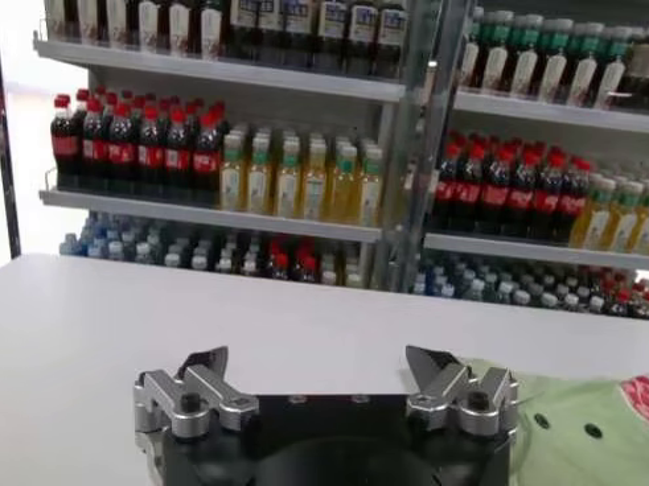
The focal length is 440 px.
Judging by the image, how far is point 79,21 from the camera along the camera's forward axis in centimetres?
99.0

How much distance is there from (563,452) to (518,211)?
918 mm

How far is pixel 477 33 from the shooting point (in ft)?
3.563

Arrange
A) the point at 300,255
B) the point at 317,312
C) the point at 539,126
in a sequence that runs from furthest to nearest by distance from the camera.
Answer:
1. the point at 539,126
2. the point at 300,255
3. the point at 317,312

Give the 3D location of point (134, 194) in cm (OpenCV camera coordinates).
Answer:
(-50.0, -12.6, 110.8)

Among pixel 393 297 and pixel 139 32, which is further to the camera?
pixel 139 32

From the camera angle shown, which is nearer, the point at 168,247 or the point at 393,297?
the point at 393,297

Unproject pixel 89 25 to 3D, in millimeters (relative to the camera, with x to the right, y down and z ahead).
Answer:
(-558, -515, 992)

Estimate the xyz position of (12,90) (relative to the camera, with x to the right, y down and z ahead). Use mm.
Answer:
(-1175, -575, 1553)

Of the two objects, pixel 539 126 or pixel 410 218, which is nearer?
pixel 410 218

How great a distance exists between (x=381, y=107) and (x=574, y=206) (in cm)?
62.0

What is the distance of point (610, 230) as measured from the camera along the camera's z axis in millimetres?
1224

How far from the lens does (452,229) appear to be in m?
1.204

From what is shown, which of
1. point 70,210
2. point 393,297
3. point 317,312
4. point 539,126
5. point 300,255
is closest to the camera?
point 317,312

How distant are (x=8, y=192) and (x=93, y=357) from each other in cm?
80.6

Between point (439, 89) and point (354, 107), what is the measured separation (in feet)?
1.546

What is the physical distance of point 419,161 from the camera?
100.2 cm

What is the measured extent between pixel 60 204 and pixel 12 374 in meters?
0.852

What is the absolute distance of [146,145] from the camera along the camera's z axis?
106.2 centimetres

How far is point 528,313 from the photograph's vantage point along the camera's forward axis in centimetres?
65.3

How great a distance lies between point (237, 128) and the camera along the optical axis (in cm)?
116.7

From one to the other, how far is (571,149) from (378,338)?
1302 mm

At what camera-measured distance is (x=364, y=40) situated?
1.061m
